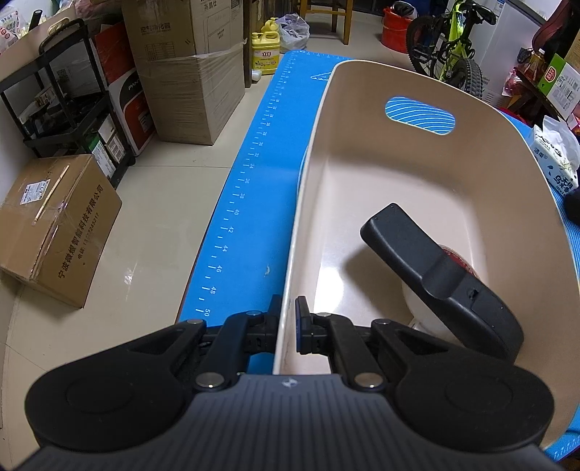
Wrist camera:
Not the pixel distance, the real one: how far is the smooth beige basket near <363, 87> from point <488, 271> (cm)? About 22.3 centimetres
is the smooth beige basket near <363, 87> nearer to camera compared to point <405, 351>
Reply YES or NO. NO
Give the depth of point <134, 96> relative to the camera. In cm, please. About 75.6 centimetres
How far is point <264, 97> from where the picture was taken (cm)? About 36.2 centimetres
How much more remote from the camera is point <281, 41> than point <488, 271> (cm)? About 109.9 centimetres
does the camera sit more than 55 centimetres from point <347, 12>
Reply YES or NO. YES
